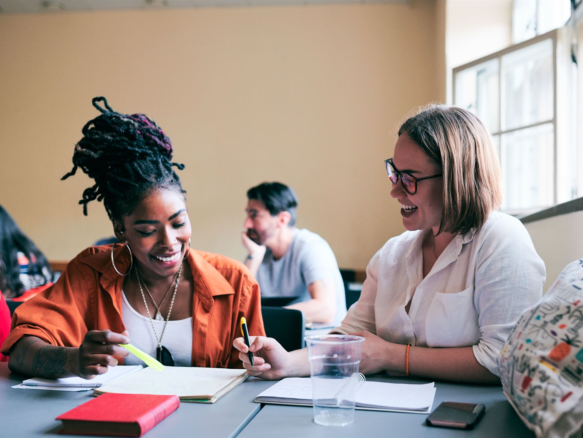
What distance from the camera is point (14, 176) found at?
514 centimetres

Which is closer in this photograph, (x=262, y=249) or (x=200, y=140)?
(x=262, y=249)

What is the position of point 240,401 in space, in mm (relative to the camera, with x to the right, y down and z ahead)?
(-110, 393, 1139)

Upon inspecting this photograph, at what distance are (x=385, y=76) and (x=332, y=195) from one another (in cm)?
115

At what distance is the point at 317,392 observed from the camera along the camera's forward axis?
3.26 ft

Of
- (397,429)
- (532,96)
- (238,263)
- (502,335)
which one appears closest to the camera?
(397,429)

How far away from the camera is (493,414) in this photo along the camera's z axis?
1.03 m

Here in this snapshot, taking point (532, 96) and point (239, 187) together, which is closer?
point (532, 96)

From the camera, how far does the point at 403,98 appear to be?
4.64 meters

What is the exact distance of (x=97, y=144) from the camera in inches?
64.9

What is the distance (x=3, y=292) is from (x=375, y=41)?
12.1 feet

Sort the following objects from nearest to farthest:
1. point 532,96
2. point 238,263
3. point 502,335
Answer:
point 502,335 → point 238,263 → point 532,96

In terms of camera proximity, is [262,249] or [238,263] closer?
[238,263]

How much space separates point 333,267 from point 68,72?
3.55m

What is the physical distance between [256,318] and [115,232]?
52cm

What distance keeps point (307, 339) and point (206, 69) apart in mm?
4270

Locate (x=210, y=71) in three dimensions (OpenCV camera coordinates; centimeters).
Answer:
(-75, -136, 488)

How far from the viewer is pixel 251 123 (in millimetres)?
4836

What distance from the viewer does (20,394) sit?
125cm

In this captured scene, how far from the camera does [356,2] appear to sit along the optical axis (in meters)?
4.62

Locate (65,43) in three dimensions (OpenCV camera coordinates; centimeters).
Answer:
(-216, -167, 507)

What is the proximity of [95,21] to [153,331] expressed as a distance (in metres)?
4.28

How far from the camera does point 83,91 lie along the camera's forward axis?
5.08 metres
